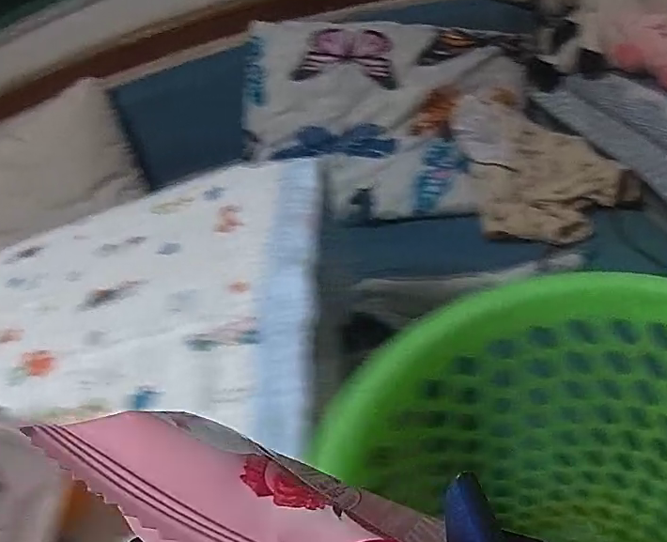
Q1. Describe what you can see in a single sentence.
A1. A pink packet is in front of a bright green perforated plastic basket and a white patterned cloth with a light blue edge, with a butterfly-print pillow and a tan piece of clothing on a blue surface behind them.

Q2. What's the distance from my viewpoint to the spot at pixel [221, 22]? Report lengths in centimeters.
A2. The range from the camera to the spot at pixel [221, 22] is 146.2 cm.

Q3. Can you estimate how far the spot at pixel [640, 514] is from the flat pink snack packet near [237, 514]? Report lengths in centimeters.
A3. Measured point to point, the flat pink snack packet near [237, 514] and the spot at pixel [640, 514] are 36.6 cm apart.

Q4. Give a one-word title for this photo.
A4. Laundry

Q5. Estimate depth: the flat pink snack packet near [237, 514]. Report lengths in centimeters.
A5. From the look of it, the flat pink snack packet near [237, 514] is 7.3 cm from the camera.

Q6. What is the distance between the spot at pixel [561, 295] and the spot at pixel [391, 317], measured point to point? Report lengths in centimeters.
A6. The direct distance between the spot at pixel [561, 295] and the spot at pixel [391, 317] works out to 54.6 cm.

